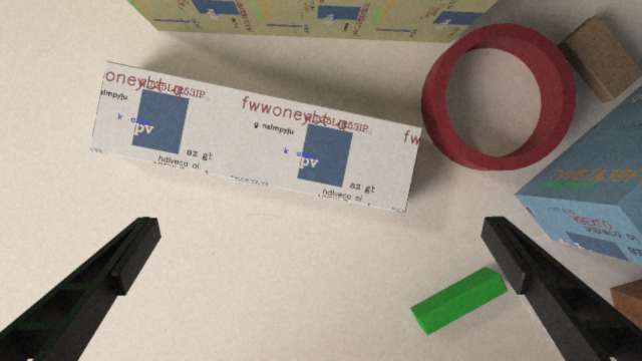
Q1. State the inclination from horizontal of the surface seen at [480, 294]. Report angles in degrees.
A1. 0

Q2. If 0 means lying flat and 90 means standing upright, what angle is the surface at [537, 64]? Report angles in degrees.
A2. 90

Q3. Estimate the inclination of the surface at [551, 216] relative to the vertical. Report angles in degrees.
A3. 0

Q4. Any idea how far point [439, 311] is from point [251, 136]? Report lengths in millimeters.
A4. 162

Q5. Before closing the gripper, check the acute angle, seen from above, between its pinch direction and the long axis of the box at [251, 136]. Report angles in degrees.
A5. 12

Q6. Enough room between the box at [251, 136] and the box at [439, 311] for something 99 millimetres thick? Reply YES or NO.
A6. NO

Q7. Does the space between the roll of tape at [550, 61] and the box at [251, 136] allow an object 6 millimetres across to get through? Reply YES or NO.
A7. YES

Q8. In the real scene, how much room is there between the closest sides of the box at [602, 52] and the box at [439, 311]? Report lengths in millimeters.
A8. 140

